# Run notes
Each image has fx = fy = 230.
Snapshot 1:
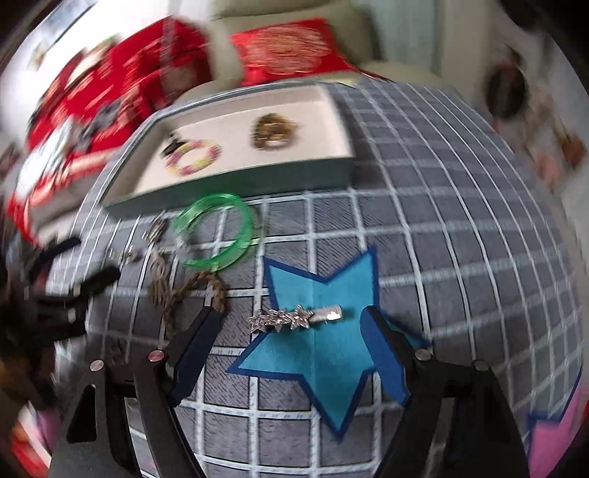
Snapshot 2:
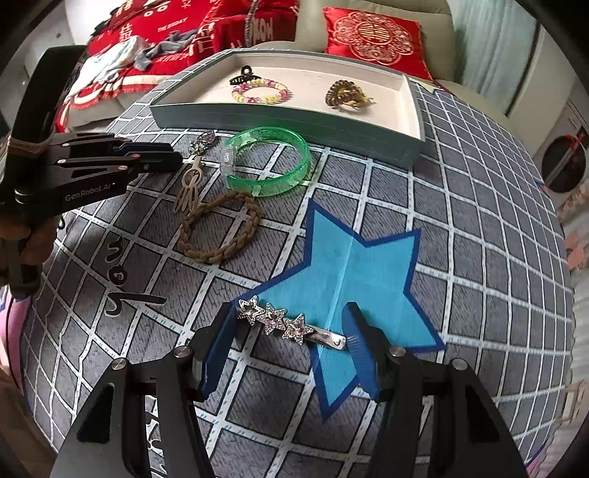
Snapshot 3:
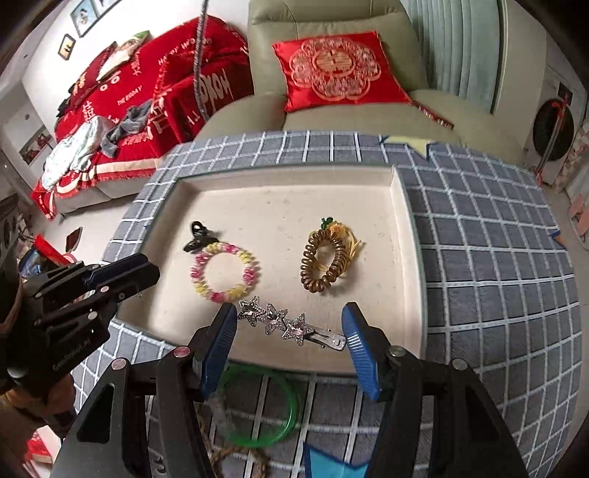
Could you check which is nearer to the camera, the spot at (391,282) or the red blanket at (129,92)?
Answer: The spot at (391,282)
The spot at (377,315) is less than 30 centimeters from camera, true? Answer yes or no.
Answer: Yes
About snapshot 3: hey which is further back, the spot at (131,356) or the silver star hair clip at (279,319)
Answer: The spot at (131,356)
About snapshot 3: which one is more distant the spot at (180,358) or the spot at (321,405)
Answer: The spot at (321,405)
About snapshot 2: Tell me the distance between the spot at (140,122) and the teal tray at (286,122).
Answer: 23.5 centimeters
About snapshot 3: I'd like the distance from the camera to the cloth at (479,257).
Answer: 18.1 centimeters
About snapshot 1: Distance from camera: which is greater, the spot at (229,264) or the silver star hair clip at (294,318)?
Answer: The spot at (229,264)
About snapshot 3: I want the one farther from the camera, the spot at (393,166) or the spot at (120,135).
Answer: The spot at (120,135)
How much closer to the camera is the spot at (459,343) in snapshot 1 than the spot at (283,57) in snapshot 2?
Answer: 14.9 centimeters
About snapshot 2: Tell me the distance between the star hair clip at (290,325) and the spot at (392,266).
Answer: 7.6 centimeters
